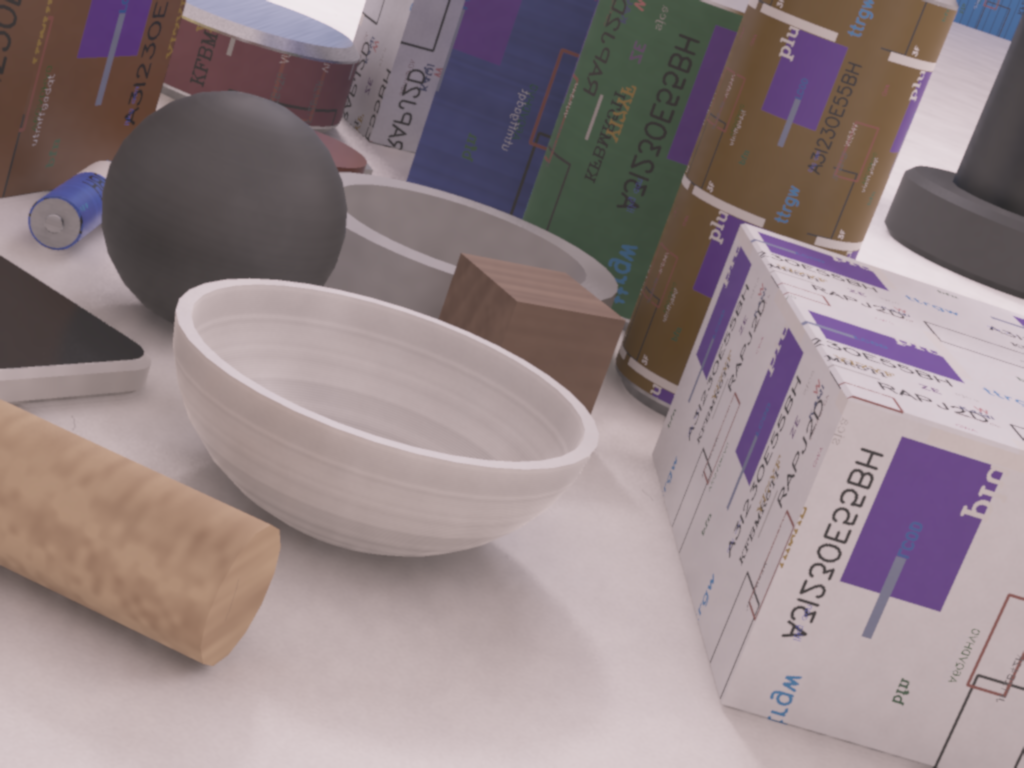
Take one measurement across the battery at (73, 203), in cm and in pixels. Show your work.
True size ≈ 1.4 cm
Endpoints: (61, 184), (91, 229)
Apparent size = sqrt((91 - 61)^2 + (229 - 184)^2) = 54 px
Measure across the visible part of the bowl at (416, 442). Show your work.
True size ≈ 7.8 cm
Endpoints: (175, 362), (564, 491)
Apparent size = sqrt((564 - 175)^2 + (491 - 362)^2) = 410 px
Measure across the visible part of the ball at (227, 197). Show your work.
True size ≈ 5.7 cm
Endpoints: (102, 229), (337, 170)
Apparent size = sqrt((337 - 102)^2 + (229 - 170)^2) = 242 px
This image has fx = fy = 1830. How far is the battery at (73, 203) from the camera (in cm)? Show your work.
Distance = focal length * true size / apparent size = 1830 * 1.4 / 54 = 47.4 cm
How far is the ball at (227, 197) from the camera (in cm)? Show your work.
Distance = focal length * true size / apparent size = 1830 * 5.7 / 242 = 43.1 cm
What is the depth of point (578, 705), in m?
0.329
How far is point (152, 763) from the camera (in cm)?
26.7
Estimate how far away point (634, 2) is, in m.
0.561
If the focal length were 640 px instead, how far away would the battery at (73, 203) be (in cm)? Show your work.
Distance = focal length * true size / apparent size = 640 * 1.4 / 54 = 16.6 cm
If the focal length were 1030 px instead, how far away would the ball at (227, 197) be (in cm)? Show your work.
Distance = focal length * true size / apparent size = 1030 * 5.7 / 242 = 24.3 cm
